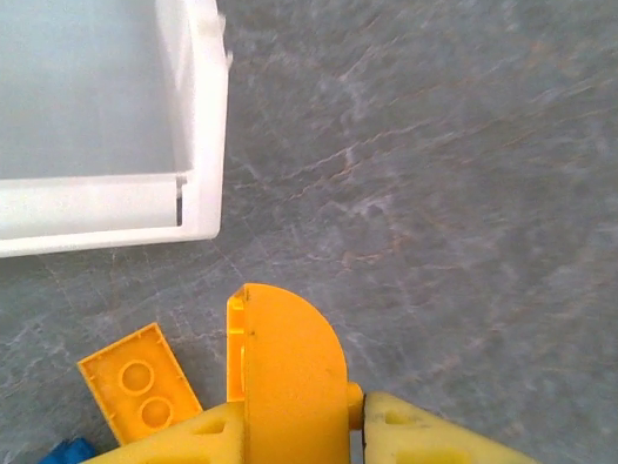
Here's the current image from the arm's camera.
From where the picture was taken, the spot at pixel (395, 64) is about 275 millimeters away.
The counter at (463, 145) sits 276 millimeters from the camera.
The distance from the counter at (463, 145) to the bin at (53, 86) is 217 millimeters.
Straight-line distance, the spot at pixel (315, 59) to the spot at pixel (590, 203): 199 millimeters.
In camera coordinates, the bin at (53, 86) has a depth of 204 millimeters.
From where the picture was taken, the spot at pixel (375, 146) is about 255 millimeters away.
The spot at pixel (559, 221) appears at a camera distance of 286 millimeters.
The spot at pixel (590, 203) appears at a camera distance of 299 millimeters.
